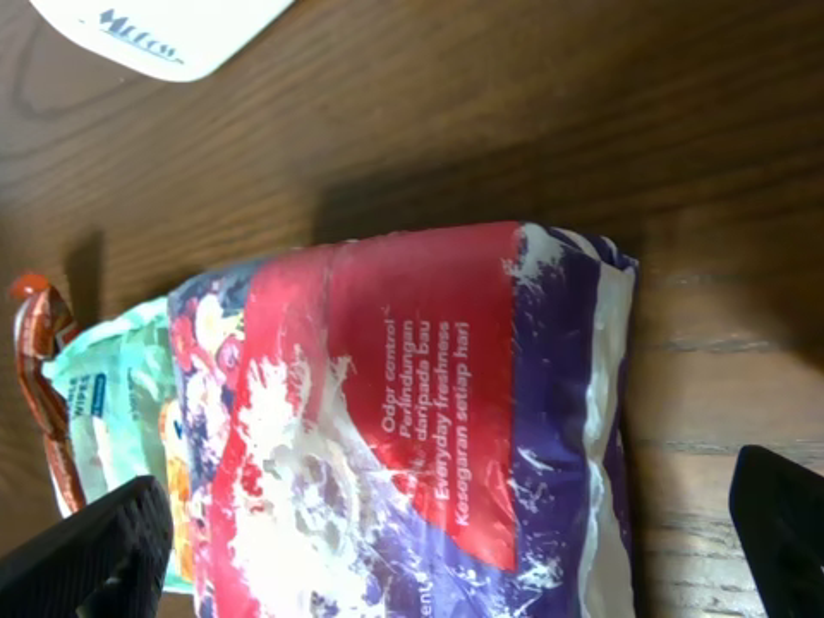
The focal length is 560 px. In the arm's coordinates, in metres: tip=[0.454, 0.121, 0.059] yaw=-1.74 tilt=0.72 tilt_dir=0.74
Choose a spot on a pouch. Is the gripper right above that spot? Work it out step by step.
Pouch: at (440, 412)
Where the gripper would land: (465, 493)
Error right in the picture: about -0.005 m
Error up in the picture: about 0.014 m
Picture right, in the arm's axes = (cos(yaw), sin(yaw)) = (cos(-1.74), sin(-1.74)) = (-0.168, -0.986)
Picture up, in the arm's axes = (-sin(yaw), cos(yaw)) = (0.986, -0.168)
Move = error right * picture right + error up * picture up = -0.005 * (-0.168, -0.986) + 0.014 * (0.986, -0.168) = (0.015, 0.003) m
Target = tip + move = (0.454, 0.121) + (0.015, 0.003) = (0.469, 0.124) m
Distance to move = sqrt(0.015^2 + 0.003^2) = 0.015 m
Lined up (within 0.02 m)? 0.015 < 0.02, so yes
